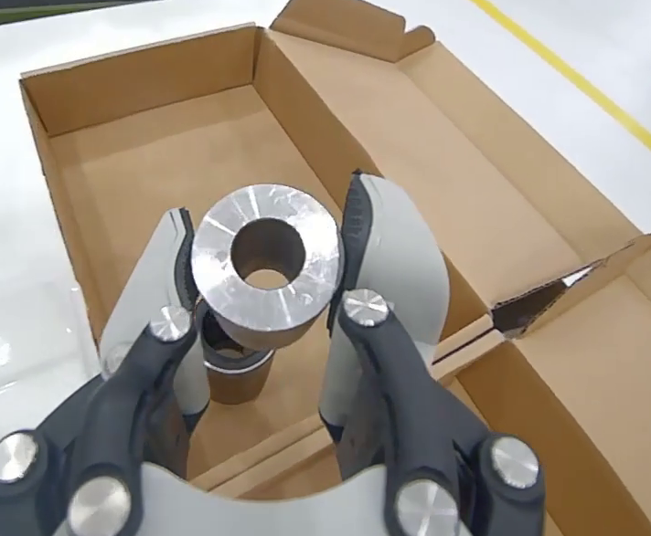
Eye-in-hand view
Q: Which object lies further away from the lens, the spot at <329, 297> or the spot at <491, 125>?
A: The spot at <491, 125>
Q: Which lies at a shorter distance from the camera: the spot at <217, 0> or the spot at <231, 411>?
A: The spot at <231, 411>
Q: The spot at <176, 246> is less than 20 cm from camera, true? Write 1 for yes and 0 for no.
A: 1
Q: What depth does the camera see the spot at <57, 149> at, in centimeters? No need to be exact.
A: 34 cm
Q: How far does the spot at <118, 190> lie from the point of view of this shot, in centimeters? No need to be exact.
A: 34 cm
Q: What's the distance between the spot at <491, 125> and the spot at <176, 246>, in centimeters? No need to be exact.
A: 44 cm
